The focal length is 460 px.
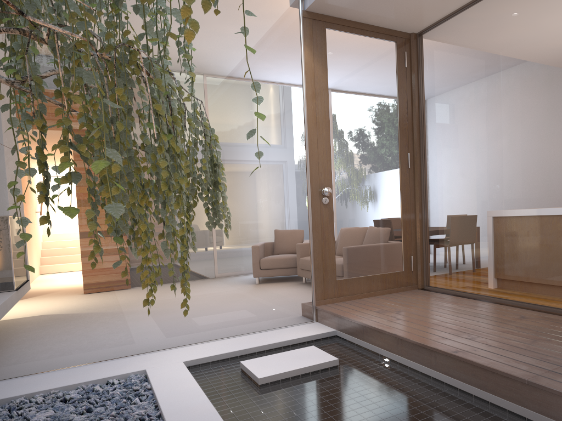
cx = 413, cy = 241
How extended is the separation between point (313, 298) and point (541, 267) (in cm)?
189

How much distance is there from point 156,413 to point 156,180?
1.69 m

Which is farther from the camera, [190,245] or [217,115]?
[217,115]

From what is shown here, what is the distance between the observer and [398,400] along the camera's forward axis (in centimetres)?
233

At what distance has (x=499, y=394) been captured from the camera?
7.20 ft

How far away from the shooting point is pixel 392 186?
14.3 feet

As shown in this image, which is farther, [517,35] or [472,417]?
[517,35]

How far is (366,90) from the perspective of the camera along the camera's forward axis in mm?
4163

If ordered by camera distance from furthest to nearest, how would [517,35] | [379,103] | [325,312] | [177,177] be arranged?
[379,103]
[325,312]
[517,35]
[177,177]

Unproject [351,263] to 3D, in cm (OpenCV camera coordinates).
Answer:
(-53, 20, 414)

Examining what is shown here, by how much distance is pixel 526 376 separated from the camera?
2068 millimetres

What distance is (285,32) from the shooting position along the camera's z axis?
3.72 m

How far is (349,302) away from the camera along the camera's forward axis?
13.2 ft

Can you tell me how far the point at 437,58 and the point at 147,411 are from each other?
11.4ft

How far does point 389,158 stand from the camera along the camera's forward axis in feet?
14.2

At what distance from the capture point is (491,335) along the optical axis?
2.77 metres

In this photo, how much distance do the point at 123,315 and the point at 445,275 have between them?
2556 millimetres

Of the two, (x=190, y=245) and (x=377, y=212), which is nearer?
(x=190, y=245)

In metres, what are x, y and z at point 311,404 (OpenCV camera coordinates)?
(-0.49, 0.83, 2.35)

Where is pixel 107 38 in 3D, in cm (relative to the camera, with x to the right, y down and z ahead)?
(-70, -46, 105)

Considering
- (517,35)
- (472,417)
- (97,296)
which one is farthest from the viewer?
(517,35)

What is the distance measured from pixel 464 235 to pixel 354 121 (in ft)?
4.66

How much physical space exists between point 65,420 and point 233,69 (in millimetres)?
2526
